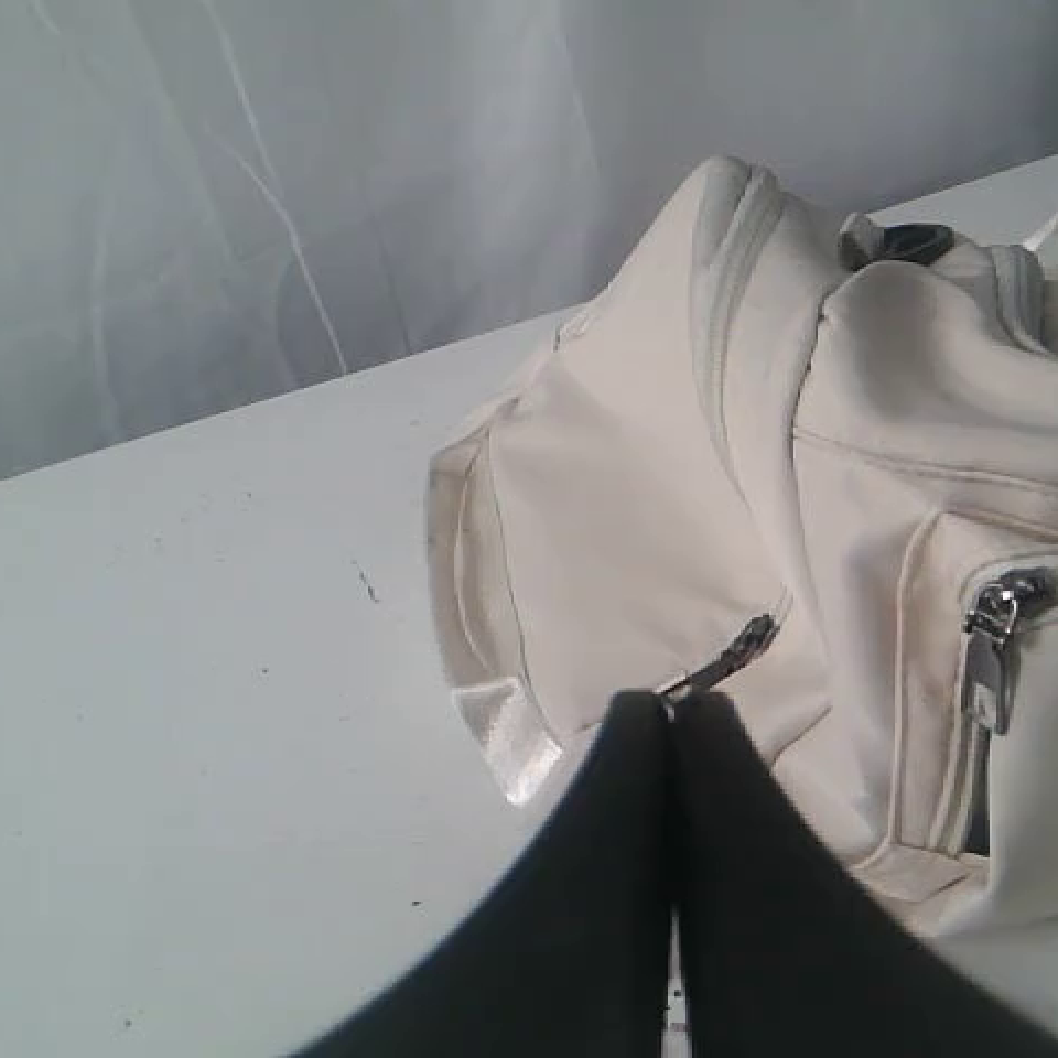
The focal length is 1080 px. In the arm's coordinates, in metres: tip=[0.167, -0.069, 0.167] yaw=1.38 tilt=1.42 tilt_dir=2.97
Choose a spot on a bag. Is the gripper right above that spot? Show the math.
Bag: pixel (997, 527)
Going straight down, the gripper lands: below the image
Error right in the image ≈ 0.062 m
Error up in the image ≈ 0.094 m
Image right, in the arm's axes = (cos(yaw), sin(yaw)) = (cos(1.38), sin(1.38)) = (0.190, 0.982)
Image up, in the arm's axes = (-sin(yaw), cos(yaw)) = (-0.982, 0.190)
Move = error right * image right + error up * image up = 0.062 * (0.190, 0.982) + 0.094 * (-0.982, 0.190) = (-0.081, 0.079) m
Target = tip + move = (0.167, -0.069) + (-0.081, 0.079) = (0.086, 0.010) m
Length of the move = sqrt((-0.081)^2 + 0.079^2) = 0.113 m
Lined up (within 0.02 m)? 0.113 >= 0.02, so no
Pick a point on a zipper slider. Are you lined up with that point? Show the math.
Zipper slider: pixel (992, 618)
Going straight down, the gripper lands: below the image
Error right in the image ≈ 0.059 m
Error up in the image ≈ 0.081 m
Image right, in the arm's axes = (cos(yaw), sin(yaw)) = (cos(1.38), sin(1.38)) = (0.190, 0.982)
Image up, in the arm's axes = (-sin(yaw), cos(yaw)) = (-0.982, 0.190)
Move = error right * image right + error up * image up = 0.059 * (0.190, 0.982) + 0.081 * (-0.982, 0.190) = (-0.068, 0.073) m
Target = tip + move = (0.167, -0.069) + (-0.068, 0.073) = (0.099, 0.004) m
Length of the move = sqrt((-0.068)^2 + 0.073^2) = 0.100 m
Lined up (within 0.02 m)? 0.100 >= 0.02, so no
